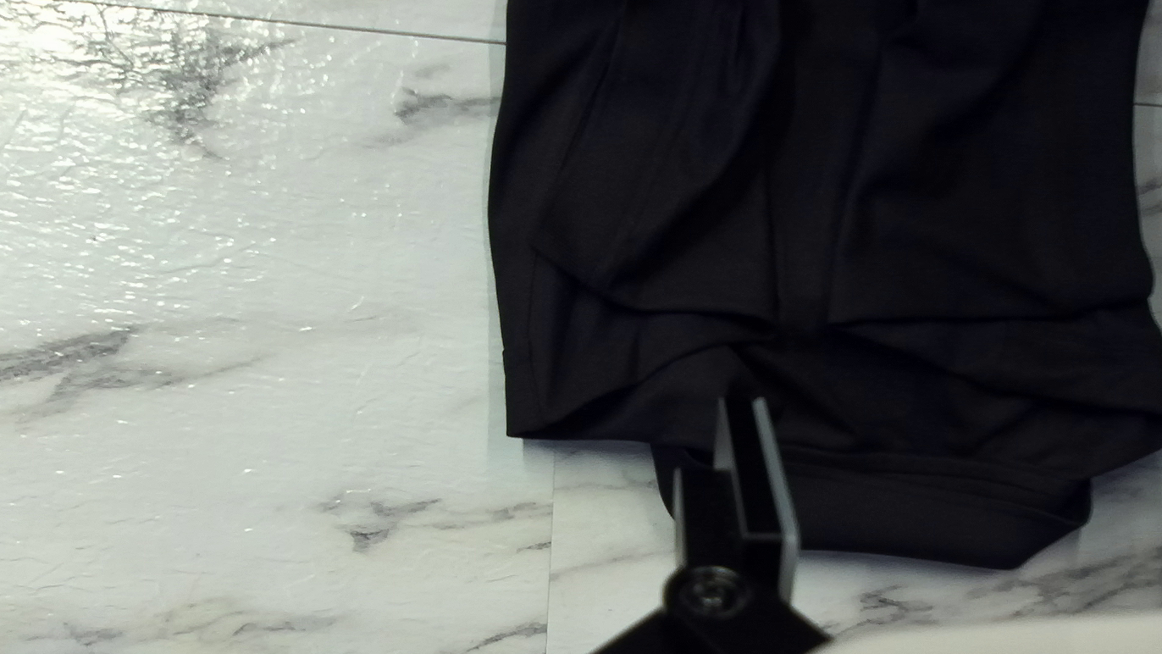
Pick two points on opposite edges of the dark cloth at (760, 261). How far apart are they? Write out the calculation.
Physical size ≈ 27.8 cm
Edge pixels: (494, 261), (1148, 261)
Size in pixels = 1148 - 494 = 654 px
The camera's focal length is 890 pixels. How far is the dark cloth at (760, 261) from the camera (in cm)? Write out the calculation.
Depth = focal length × physical size / size in pixels = 890 × 27.8 / 654 = 37.8 cm
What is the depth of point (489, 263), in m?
0.369
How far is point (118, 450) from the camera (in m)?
0.358
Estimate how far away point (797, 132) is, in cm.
37.2
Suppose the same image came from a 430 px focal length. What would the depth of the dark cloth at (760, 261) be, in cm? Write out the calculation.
Depth = focal length × physical size / size in pixels = 430 × 27.8 / 654 = 18.3 cm
